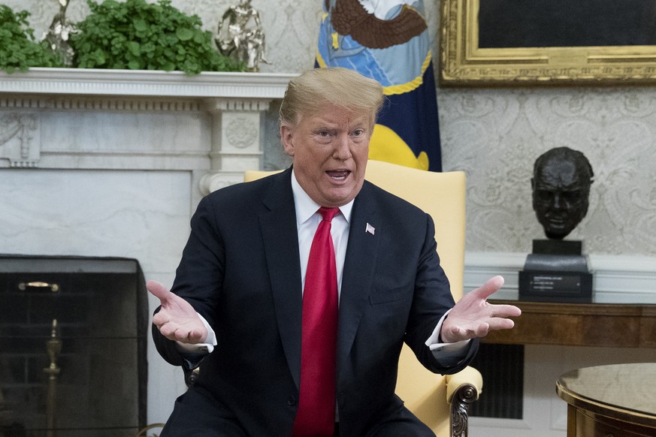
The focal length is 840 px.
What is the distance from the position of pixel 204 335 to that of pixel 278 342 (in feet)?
0.83

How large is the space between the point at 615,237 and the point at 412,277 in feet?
6.61

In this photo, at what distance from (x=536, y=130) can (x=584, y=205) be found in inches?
22.3

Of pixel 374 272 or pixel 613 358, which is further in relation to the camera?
pixel 613 358

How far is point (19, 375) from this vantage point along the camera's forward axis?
3756mm

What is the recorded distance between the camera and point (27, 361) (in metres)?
3.76

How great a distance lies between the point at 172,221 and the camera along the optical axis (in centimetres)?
395

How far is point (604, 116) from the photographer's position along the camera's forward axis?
378 cm

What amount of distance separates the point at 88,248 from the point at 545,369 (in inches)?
85.5

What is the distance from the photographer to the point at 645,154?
375 cm

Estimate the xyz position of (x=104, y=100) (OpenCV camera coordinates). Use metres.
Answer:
(-1.01, -0.53, 3.81)

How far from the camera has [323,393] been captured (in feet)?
6.55

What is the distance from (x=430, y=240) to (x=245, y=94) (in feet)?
5.68

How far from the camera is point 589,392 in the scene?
2014 millimetres

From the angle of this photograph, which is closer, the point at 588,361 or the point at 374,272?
the point at 374,272

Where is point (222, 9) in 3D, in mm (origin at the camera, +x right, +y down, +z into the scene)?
(-494, -975, 3924)

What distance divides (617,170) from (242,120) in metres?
1.70

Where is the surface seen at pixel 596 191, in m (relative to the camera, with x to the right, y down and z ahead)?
(1.20, -0.12, 3.77)

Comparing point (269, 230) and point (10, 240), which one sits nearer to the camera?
point (269, 230)

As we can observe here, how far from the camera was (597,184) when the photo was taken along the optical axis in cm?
377

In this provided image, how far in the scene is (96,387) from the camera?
3812 millimetres
